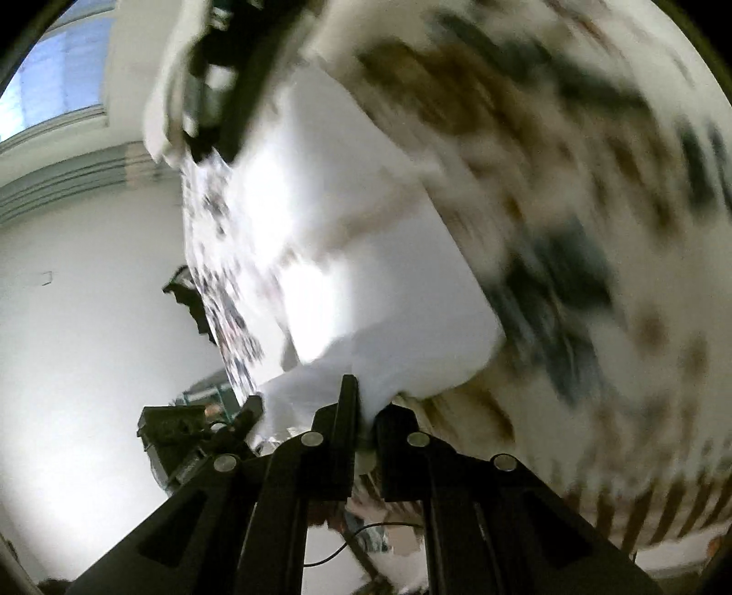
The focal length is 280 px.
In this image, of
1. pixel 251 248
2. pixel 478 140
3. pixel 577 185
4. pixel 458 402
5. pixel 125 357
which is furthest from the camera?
pixel 125 357

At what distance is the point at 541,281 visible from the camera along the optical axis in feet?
0.457

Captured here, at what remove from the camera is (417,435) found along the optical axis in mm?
83

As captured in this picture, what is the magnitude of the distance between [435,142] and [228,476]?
0.200m

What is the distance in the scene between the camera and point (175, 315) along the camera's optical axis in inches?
64.35

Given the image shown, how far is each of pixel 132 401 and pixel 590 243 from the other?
2155 millimetres

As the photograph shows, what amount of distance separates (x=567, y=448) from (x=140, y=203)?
2403 mm

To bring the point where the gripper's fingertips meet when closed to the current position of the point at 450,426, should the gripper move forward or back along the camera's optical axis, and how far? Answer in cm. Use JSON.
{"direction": "forward", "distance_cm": 7.4}

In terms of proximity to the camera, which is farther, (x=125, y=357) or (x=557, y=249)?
(x=125, y=357)

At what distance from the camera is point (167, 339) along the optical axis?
5.176 feet

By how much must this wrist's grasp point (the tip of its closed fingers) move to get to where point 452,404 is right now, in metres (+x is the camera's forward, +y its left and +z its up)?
(0.071, -0.068, -0.035)

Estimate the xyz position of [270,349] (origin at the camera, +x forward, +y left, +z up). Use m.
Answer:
(0.467, 0.159, -0.066)

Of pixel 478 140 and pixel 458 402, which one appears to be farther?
pixel 458 402

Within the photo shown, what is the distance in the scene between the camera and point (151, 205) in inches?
60.73

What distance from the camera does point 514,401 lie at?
0.543 feet

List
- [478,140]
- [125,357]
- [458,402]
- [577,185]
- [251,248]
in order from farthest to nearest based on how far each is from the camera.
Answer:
[125,357]
[251,248]
[458,402]
[478,140]
[577,185]

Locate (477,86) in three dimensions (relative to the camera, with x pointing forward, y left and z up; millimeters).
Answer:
(119, -70, 137)

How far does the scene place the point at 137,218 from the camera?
147.1 centimetres

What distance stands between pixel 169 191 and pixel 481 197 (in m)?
2.309

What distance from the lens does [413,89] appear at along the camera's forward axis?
0.150 metres

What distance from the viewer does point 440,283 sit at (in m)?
0.167

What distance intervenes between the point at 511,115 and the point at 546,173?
0.041 metres

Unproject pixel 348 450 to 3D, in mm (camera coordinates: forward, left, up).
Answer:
(77, 4, -42)

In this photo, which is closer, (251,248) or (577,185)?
(577,185)

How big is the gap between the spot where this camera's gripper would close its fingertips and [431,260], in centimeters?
9.1

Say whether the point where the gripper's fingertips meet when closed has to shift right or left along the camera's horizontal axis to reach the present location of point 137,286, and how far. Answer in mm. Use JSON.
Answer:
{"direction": "left", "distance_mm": 1536}

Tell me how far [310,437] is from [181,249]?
2.113 meters
